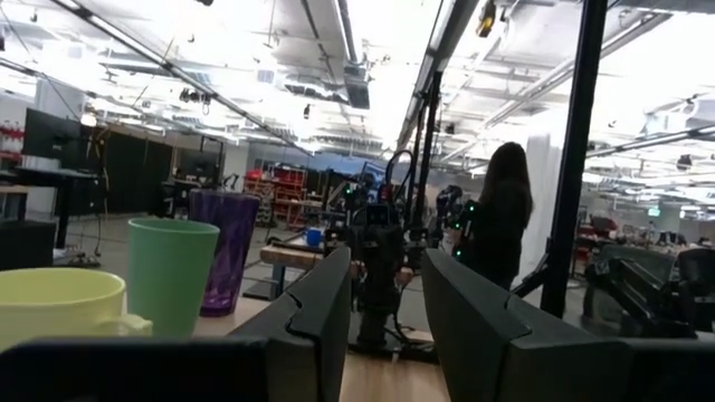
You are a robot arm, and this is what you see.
> Find the distance between the spot at pixel <382, 83> and the camera.
A. 4.9 meters
B. 9.5 meters
A.
> What is the depth value of the person near <497, 212>?
A. 3.7 meters
B. 1.9 meters
B.
> closer to camera: the spot at pixel <472, 365> or the spot at pixel <183, 176>?
A. the spot at pixel <183, 176>
B. the spot at pixel <472, 365>
B.
> i need the depth for the spot at pixel <650, 151>
A. 2.7 meters
B. 0.9 meters
C. 4.5 meters
D. 1.6 meters
C.
> Determine whether the spot at pixel <151, 243> is positioned farther from the camera than the spot at pixel <375, 118>.
A. No
B. Yes
A.
> depth of the spot at pixel <126, 44>
A. 9.5 meters
B. 19.9 meters
C. 4.5 meters
D. 41.9 meters
C.
